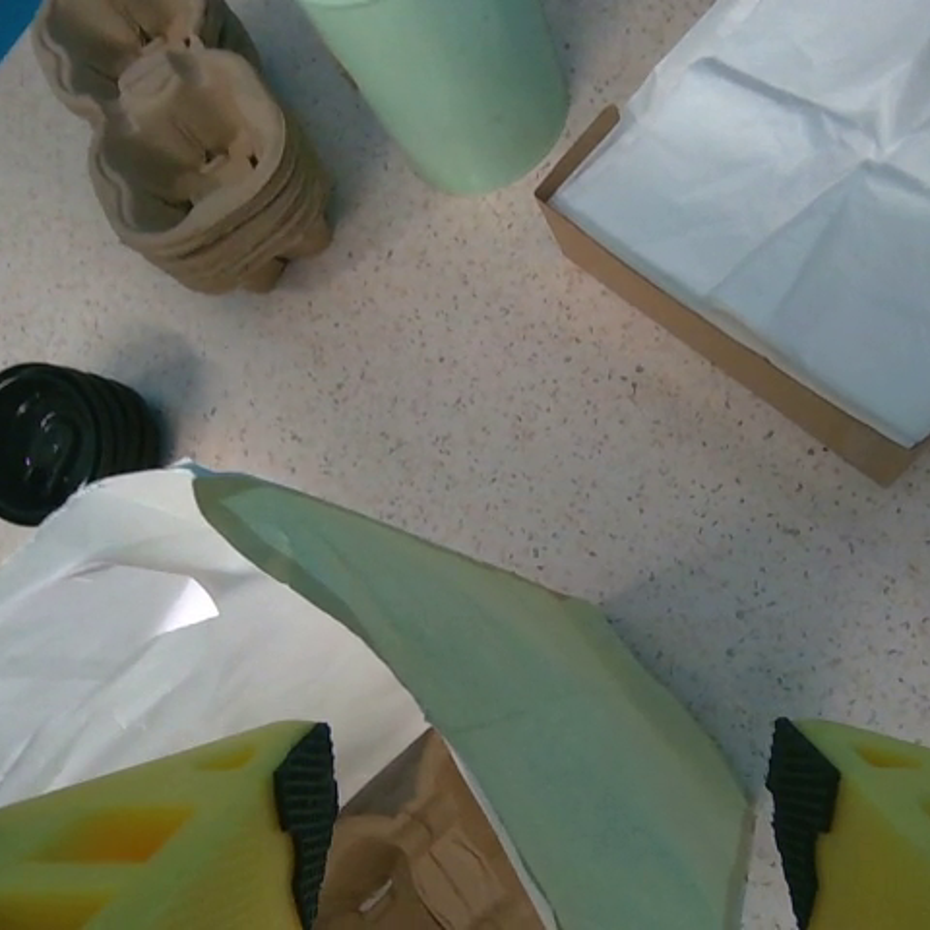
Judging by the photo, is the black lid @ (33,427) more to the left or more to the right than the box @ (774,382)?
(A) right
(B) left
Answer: B
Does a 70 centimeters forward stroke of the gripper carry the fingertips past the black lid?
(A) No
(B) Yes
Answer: B
